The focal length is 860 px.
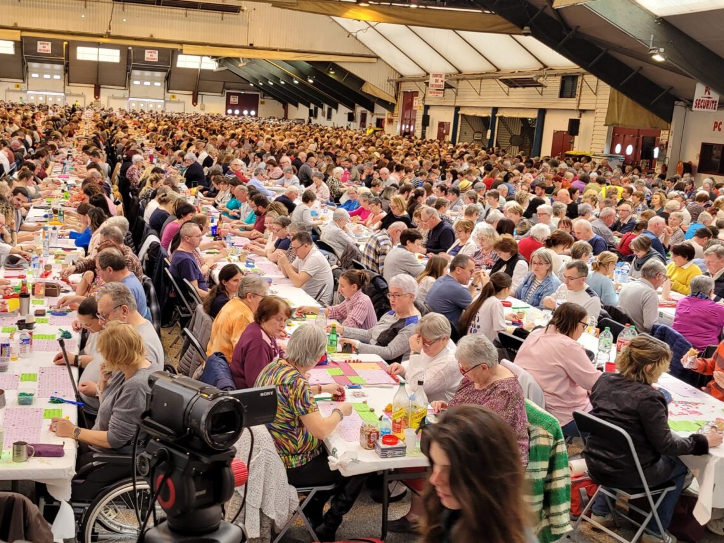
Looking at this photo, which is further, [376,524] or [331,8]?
[331,8]

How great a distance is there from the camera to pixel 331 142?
82.3ft

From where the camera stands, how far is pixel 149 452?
8.23ft

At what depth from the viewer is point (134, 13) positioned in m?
30.9

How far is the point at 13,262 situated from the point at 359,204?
649 centimetres

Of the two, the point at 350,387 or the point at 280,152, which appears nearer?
the point at 350,387

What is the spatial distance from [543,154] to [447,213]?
1544 centimetres

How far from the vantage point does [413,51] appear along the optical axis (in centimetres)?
3044

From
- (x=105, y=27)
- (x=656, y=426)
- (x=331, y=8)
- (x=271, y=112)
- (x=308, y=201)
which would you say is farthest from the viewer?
(x=271, y=112)

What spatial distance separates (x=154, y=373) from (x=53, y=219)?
8524 mm

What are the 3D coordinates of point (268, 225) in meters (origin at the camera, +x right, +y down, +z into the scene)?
(-1.01, -0.49, 9.23)

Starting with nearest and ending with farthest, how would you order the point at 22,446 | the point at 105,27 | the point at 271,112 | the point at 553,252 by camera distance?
the point at 22,446, the point at 553,252, the point at 105,27, the point at 271,112

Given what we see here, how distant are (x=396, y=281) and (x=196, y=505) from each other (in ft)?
11.7

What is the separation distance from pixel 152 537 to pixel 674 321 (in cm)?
549

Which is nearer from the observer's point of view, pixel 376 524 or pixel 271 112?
pixel 376 524

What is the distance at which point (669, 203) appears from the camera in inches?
487

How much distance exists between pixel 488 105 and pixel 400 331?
2422cm

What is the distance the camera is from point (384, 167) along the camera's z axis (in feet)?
58.1

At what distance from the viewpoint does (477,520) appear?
89.4 inches

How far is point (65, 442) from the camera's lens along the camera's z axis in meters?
3.88

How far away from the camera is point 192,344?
5559mm

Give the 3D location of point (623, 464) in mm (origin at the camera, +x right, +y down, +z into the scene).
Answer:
(1316, 982, 4528)

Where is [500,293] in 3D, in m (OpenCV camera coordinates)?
(1.03, 0.16, 6.56)
